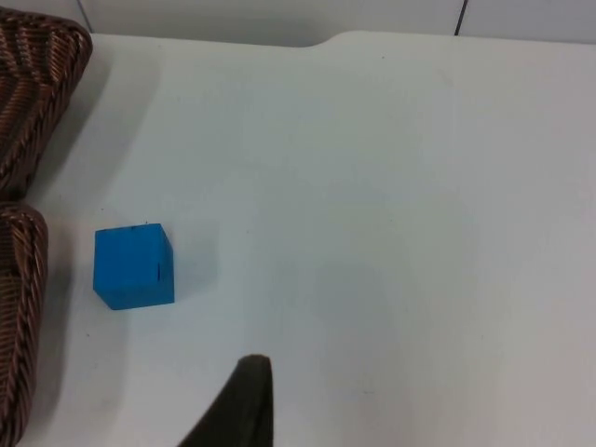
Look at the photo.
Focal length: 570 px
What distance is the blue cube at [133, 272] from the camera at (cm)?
42.7 cm
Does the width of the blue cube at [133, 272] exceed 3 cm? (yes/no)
Yes
